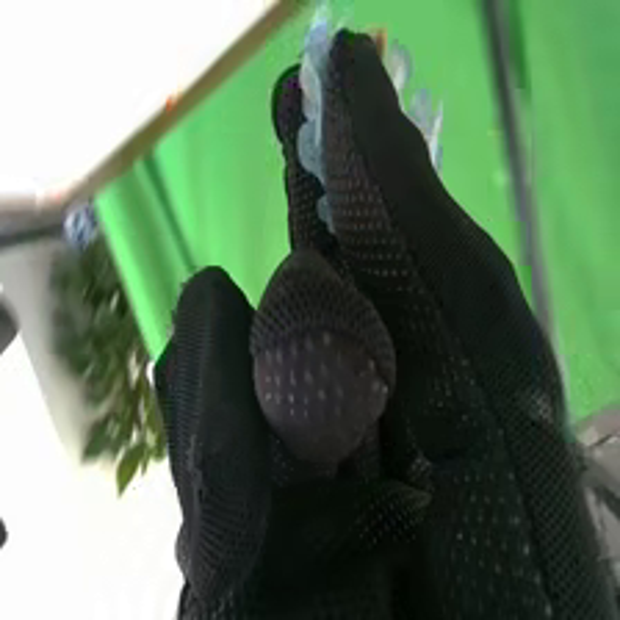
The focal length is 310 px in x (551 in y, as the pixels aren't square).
Tell me the distance between the camera and the spot at pixel [604, 366]. Measure in feet. Roughly is fine. Don't use digits. four feet
If I'm looking through this camera, how far away is the spot at pixel [56, 585] in feet? Roughly is fine. Don't use digits. eight feet
Find the depth of the spot at pixel [112, 386]. Measure in feet. Roughly is fine. Don't use digits. nine feet
what depth is the spot at pixel [84, 242] at
Measure in feet. Roughly is fine. Don't use digits. eight feet
